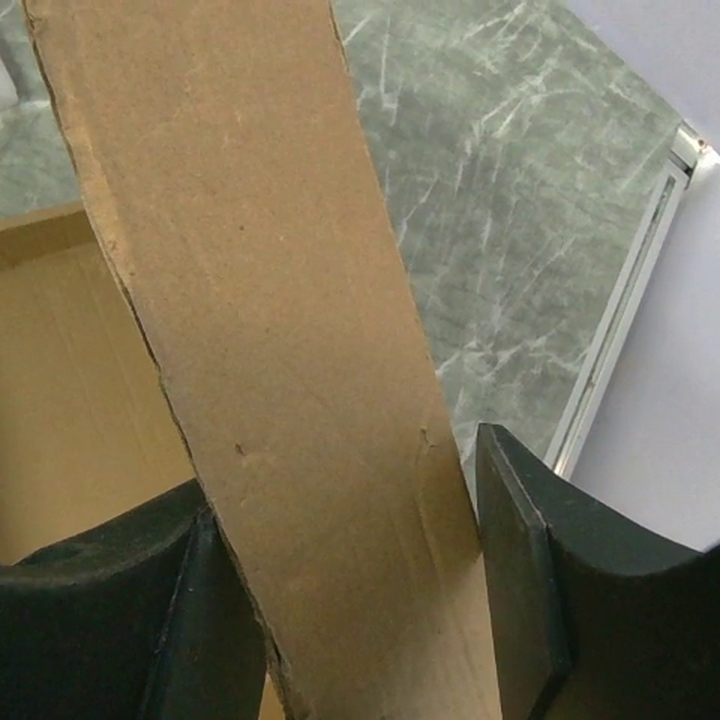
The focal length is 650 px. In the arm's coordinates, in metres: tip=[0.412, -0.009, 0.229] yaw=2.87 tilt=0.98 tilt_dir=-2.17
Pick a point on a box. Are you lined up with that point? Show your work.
Box: at (54, 351)
Spot straight below the gripper: (388, 438)
Error right in the image ≈ -0.082 m
Error up in the image ≈ 0.027 m
Image right, in the arm's axes = (cos(yaw), sin(yaw)) = (cos(2.87), sin(2.87)) = (-0.963, 0.268)
Image up, in the arm's axes = (-sin(yaw), cos(yaw)) = (-0.268, -0.963)
Move = error right * image right + error up * image up = -0.082 * (-0.963, 0.268) + 0.027 * (-0.268, -0.963) = (0.072, -0.048) m
Goal = tip + move = (0.412, -0.009) + (0.072, -0.048) = (0.484, -0.057) m
Length of the move = sqrt(0.072^2 + (-0.048)^2) = 0.087 m
Lined up (within 0.02 m)? 0.087 >= 0.02, so no
